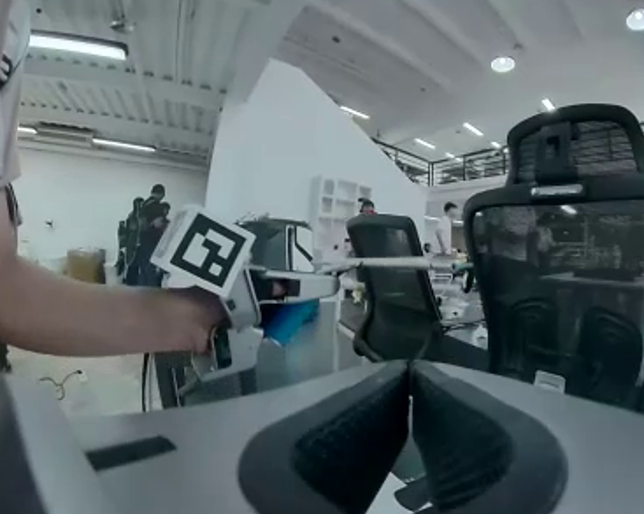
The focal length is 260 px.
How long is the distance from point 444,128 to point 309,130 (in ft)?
13.46

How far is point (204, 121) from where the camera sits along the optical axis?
4.05 metres

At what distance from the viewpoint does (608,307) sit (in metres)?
0.29

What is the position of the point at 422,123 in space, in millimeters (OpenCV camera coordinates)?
(2538, -3650, 6241)

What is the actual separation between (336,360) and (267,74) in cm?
377.2

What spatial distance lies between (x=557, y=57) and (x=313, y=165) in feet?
18.61

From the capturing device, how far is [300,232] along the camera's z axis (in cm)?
279.7

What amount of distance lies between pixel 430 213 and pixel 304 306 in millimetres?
6219

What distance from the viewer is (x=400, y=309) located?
3.153 feet

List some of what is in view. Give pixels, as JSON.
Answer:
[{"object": "squeegee", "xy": [374, 264]}]

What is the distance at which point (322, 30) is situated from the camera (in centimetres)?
461.3

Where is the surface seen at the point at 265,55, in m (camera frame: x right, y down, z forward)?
(-0.563, -1.602, 1.894)

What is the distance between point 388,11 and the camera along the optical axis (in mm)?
3858

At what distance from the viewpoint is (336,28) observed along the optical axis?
14.783ft

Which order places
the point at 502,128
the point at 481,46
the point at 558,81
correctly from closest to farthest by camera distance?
the point at 558,81
the point at 481,46
the point at 502,128

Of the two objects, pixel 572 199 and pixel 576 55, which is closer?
pixel 572 199

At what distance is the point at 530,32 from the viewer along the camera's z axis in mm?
3050

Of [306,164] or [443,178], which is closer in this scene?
[306,164]
